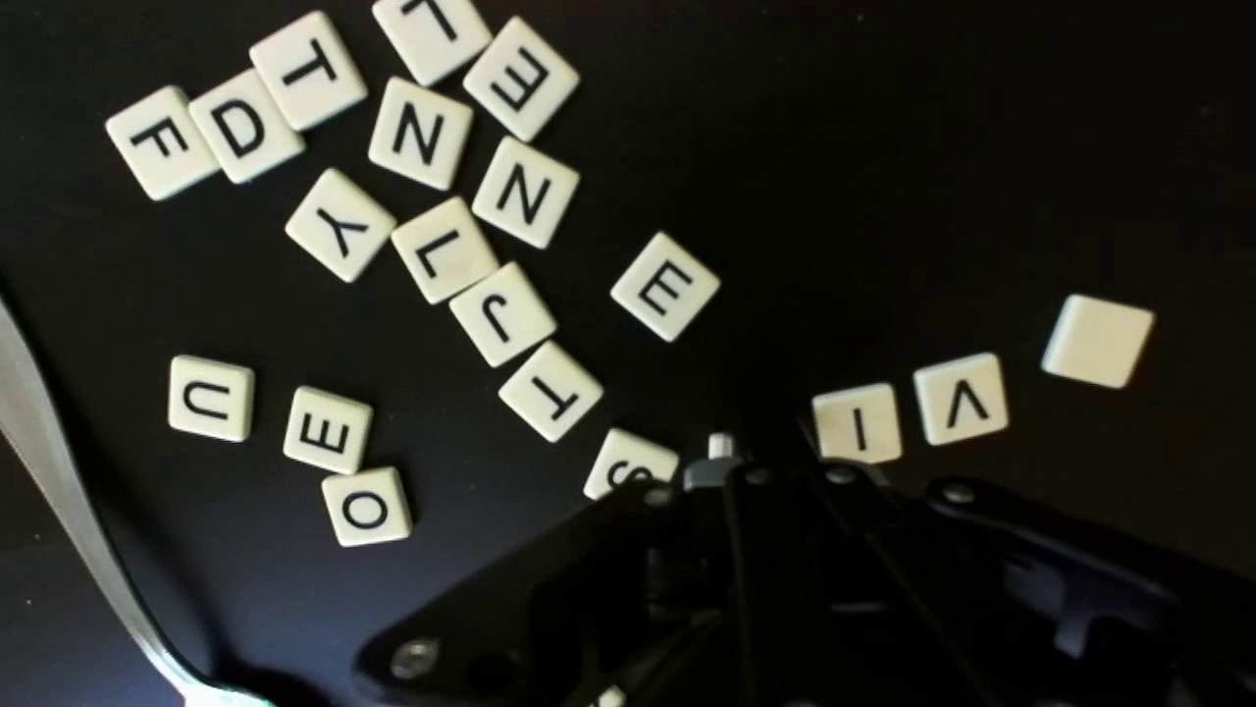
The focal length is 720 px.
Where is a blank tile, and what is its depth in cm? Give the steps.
Location: (1097, 342)
Edges: (1053, 331), (1141, 352)
Size in pixels = sqrt((1141 - 1053)^2 + (352 - 331)^2) = 90 px
Physical size ≈ 2.1 cm
Distance = focal length * physical size / size in pixels = 720 * 2.1 / 90 = 16.8 cm
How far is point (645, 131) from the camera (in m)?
0.158
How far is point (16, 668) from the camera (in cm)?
20.3
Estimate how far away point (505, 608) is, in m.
0.093
